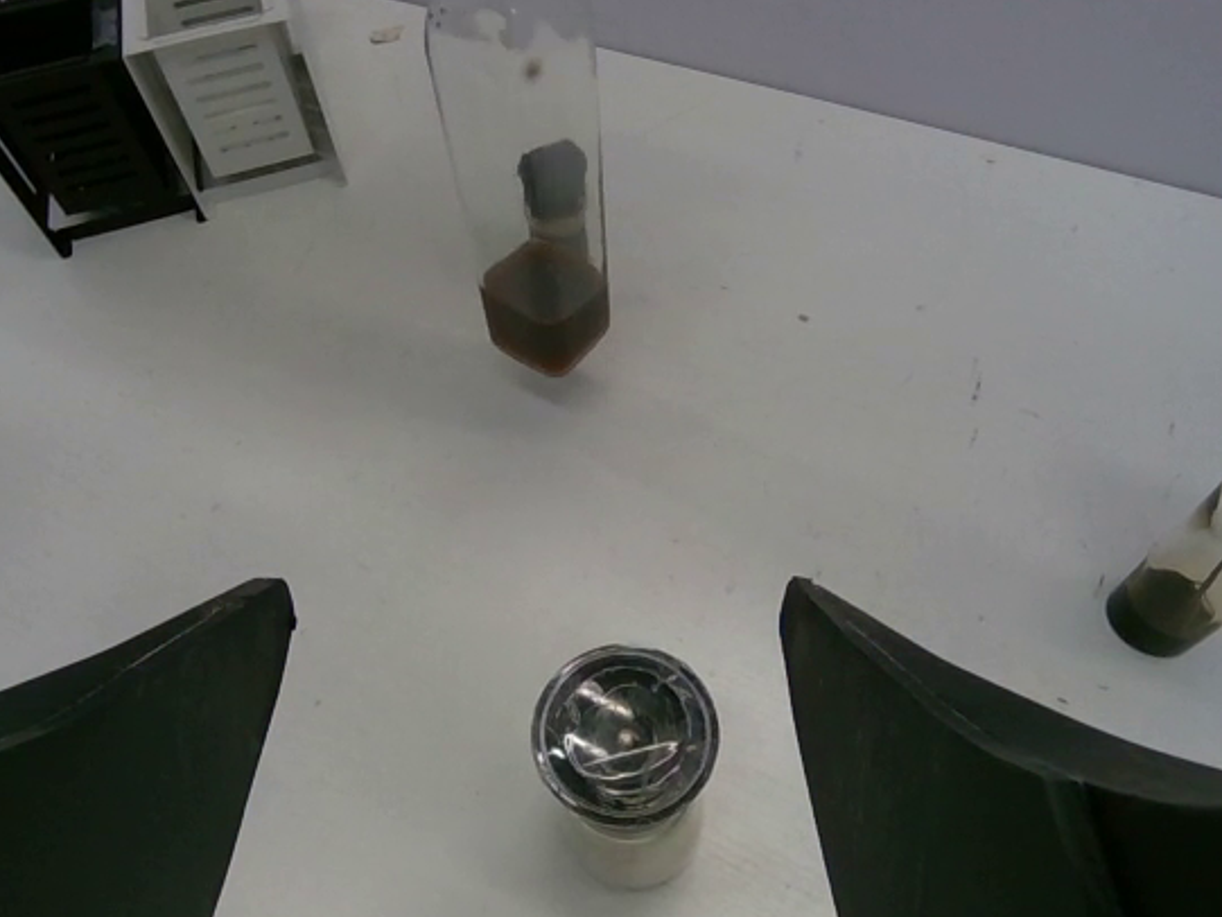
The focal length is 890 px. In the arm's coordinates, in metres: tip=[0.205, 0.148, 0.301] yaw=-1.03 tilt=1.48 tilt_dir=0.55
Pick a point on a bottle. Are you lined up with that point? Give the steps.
Bottle: pixel (507, 37)
Spot straight below the gripper: (612, 905)
Offset right in the image ≈ -0.023 m
Offset up in the image ≈ 0.268 m
Image right, in the arm's axes = (cos(yaw), sin(yaw)) = (cos(-1.03), sin(-1.03)) = (0.515, -0.857)
Image up, in the arm's axes = (-sin(yaw), cos(yaw)) = (0.857, 0.515)
Move = offset right × image right + offset up × image up = -0.023 × (0.515, -0.857) + 0.268 × (0.857, 0.515) = (0.218, 0.158) m
New position = tip + move = (0.205, 0.148) + (0.218, 0.158) = (0.423, 0.306) m
Distance to move = √(0.218² + 0.158²) = 0.269 m
Lined up (within 0.02 m)? 0.269 ≥ 0.02, so no
